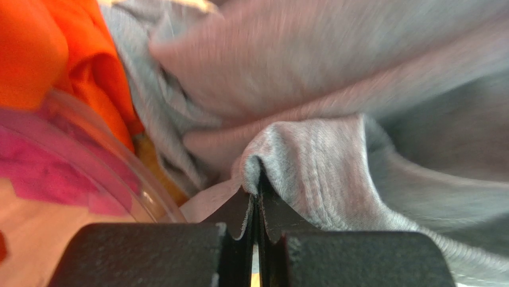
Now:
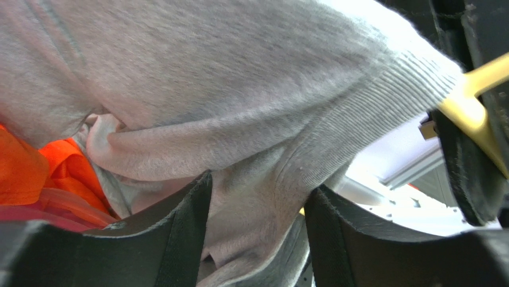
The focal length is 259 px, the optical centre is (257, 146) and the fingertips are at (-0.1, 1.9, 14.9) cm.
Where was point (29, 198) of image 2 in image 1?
[24, 98]
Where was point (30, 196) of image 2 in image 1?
[26, 95]
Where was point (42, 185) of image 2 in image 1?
[52, 82]
